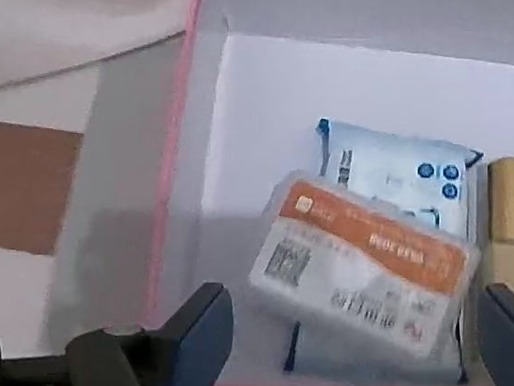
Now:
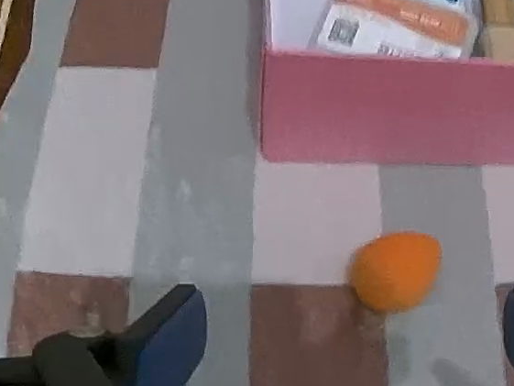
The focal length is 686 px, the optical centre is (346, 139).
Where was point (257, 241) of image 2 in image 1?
out of view
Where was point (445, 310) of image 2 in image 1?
out of view
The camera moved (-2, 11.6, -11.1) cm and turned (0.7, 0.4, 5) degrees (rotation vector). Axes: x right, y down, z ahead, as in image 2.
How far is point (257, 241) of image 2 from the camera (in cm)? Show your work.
In image 1: out of view, so can't triangulate
Estimated depth ≈ 36.4 cm
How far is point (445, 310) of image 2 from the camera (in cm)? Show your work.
In image 1: out of view, so can't triangulate
Estimated depth ≈ 35.9 cm
